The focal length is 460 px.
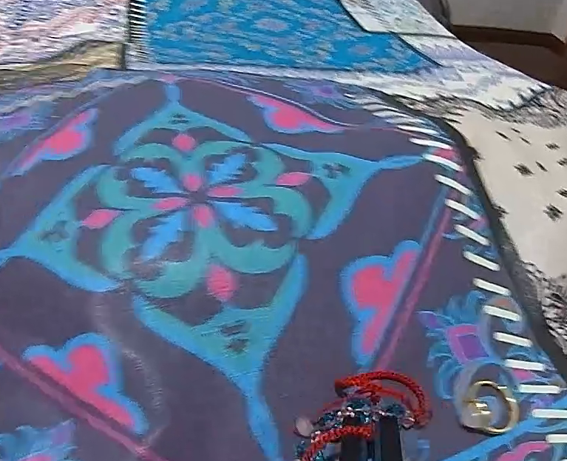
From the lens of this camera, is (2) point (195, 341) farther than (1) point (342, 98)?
No

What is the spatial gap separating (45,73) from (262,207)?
21.0 cm

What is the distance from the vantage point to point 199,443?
0.108 metres

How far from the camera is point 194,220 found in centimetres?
13.5

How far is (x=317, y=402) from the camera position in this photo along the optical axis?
0.117 m

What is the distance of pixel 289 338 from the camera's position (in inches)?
4.86

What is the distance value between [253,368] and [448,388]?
2.33 inches

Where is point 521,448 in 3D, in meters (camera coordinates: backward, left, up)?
(-0.113, -0.072, -0.065)

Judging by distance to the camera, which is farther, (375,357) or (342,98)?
(342,98)

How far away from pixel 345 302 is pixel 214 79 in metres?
0.127

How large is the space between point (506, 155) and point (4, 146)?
20.1cm

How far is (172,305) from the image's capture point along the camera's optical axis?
12.2cm

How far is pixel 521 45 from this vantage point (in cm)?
174.6

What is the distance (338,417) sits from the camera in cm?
11.3

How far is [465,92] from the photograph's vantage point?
0.956 ft

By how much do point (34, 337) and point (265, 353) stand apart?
0.069 meters

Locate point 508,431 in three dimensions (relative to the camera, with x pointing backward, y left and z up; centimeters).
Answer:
(-11.7, -6.9, -6.1)

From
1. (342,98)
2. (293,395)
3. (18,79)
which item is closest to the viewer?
(293,395)

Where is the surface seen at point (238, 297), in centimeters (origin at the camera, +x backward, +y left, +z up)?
(-12.5, 1.3, -1.8)

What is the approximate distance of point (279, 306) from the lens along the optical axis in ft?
0.415

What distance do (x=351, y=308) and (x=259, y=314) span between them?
2.7 centimetres

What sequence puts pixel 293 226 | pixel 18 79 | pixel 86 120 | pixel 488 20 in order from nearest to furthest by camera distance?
1. pixel 293 226
2. pixel 86 120
3. pixel 18 79
4. pixel 488 20

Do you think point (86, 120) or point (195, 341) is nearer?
point (195, 341)
